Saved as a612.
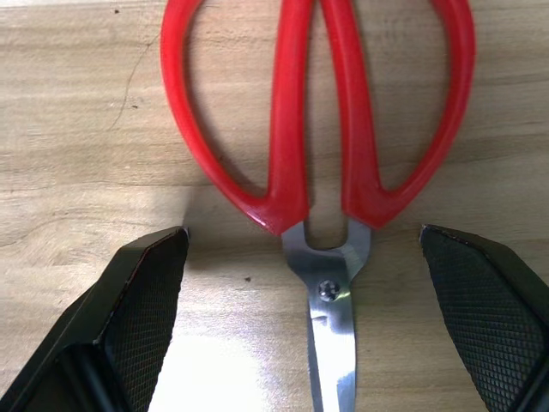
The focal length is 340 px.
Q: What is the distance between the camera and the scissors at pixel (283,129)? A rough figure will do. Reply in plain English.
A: Estimated at 10 cm.
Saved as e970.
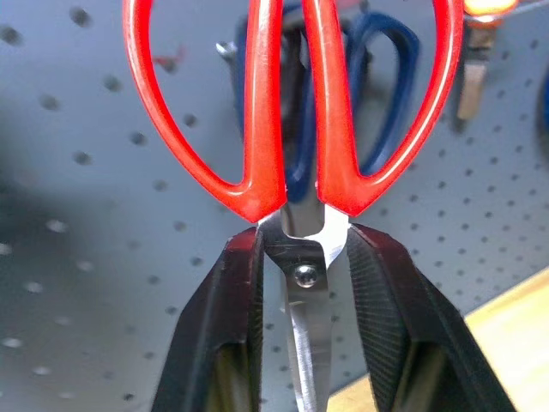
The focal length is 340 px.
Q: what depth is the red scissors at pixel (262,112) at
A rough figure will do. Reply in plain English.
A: Estimated at 8 cm.
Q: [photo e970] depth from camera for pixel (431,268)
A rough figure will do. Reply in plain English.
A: Its depth is about 28 cm.
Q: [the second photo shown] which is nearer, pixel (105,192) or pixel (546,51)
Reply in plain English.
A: Pixel (105,192) is closer.
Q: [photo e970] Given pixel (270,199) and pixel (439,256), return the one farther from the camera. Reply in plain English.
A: Pixel (439,256) lies farther out.
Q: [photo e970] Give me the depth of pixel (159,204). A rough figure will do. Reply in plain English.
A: Its depth is about 18 cm.
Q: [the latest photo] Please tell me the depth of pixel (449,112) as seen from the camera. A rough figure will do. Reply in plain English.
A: Somewhere near 22 cm.
